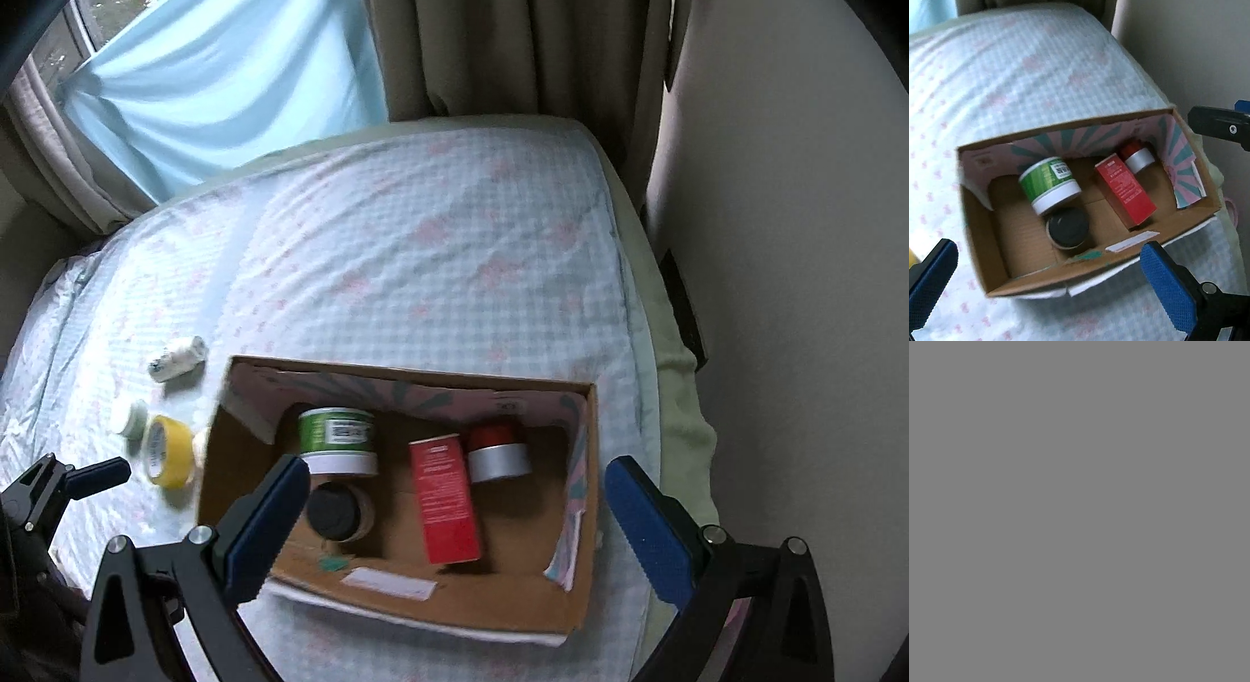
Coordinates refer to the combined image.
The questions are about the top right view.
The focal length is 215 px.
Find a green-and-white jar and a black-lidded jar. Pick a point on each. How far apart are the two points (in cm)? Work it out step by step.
Green-and-white jar: at (1050, 184), depth ≈ 25.1 cm
Black-lidded jar: at (1068, 226), depth ≈ 25.5 cm
Offset across the image ≈ 5.5 cm
Depth offset = 25.5 - 25.1 = 0.4 cm
Straight-line distance = √(offset across the image² + depth offset²) = √(5.5² + 0.4²) = 5.5 cm
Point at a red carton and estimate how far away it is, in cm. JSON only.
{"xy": [1125, 191], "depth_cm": 26.8}
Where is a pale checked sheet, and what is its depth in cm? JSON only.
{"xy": [1014, 80], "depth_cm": 39.0}
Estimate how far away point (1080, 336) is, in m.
0.243
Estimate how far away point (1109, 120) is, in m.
0.253
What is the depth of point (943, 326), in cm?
23.4
